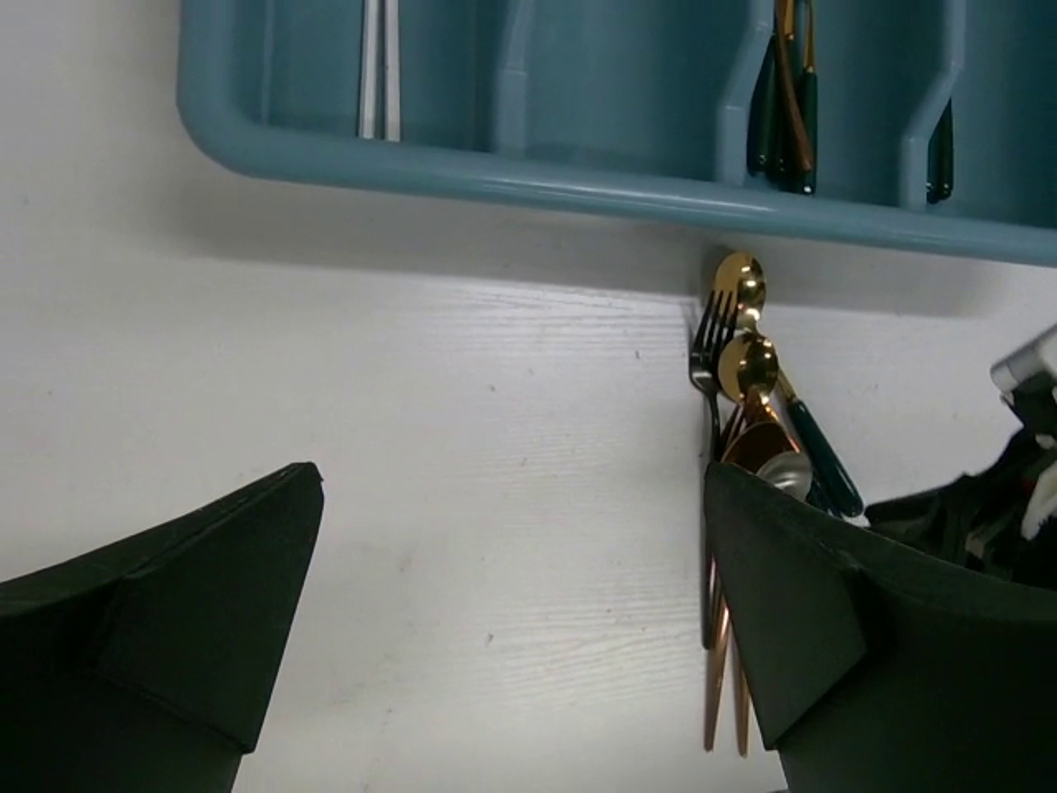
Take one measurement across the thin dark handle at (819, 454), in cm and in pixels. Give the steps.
Real span ≈ 8.3 cm
Opposite edges: (790, 404), (856, 516)
Span in pixels = √((856 − 790)² + (516 − 404)²) = 130 px
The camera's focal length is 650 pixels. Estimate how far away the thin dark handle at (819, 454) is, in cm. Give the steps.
Depth = focal length × real span ÷ span in pixels = 650 × 8.3 ÷ 130 = 41.5 cm
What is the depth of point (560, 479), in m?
0.370
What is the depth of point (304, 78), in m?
0.320
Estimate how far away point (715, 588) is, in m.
0.392
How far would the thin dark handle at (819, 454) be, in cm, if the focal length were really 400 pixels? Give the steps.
Depth = focal length × real span ÷ span in pixels = 400 × 8.3 ÷ 130 = 25.5 cm
